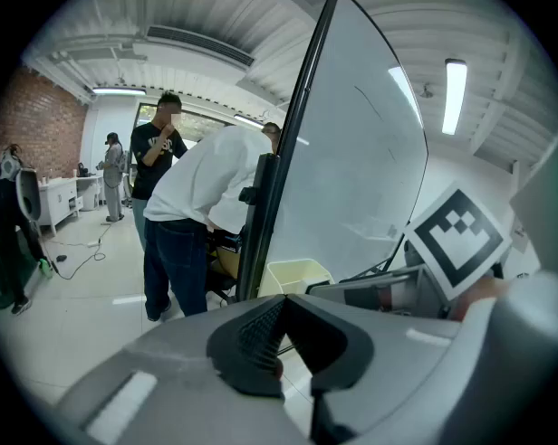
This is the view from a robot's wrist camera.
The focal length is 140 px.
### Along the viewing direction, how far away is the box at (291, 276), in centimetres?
About 26.0 centimetres.

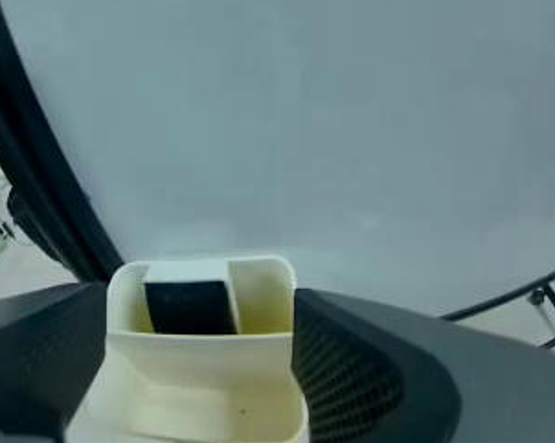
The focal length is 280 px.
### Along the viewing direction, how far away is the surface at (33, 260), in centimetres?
About 161.3 centimetres.

